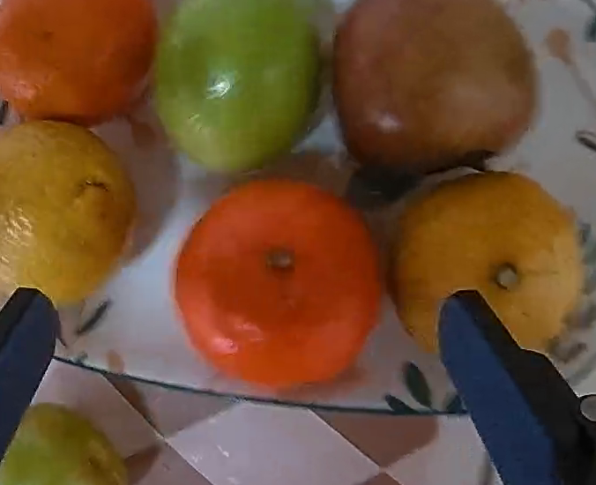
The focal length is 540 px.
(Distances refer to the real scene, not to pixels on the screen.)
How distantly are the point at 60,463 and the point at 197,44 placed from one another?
0.146 m

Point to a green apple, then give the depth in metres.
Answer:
[55,471], 0.162 metres

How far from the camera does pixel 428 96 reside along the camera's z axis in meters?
0.136

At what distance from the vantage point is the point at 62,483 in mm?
162

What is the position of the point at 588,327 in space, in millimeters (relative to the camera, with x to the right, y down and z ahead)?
(98, 32, 165)

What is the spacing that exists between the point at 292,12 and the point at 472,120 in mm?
61

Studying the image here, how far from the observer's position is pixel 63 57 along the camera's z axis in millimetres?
155

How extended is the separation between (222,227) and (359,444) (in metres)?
0.103

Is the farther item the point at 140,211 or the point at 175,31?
the point at 140,211

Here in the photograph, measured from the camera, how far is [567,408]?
0.079m

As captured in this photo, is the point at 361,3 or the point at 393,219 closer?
the point at 361,3

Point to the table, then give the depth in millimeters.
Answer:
(294, 466), 196 millimeters

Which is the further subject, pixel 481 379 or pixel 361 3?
pixel 361 3

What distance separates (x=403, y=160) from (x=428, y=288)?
3.7 cm

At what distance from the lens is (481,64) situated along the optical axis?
0.436 feet

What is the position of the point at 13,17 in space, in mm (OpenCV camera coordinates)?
(-96, -74, 155)

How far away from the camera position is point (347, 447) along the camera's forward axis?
19.4 cm

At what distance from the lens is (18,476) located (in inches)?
6.23

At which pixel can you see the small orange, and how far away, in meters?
(278, 281), 0.144 meters

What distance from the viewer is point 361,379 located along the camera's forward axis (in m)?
0.174
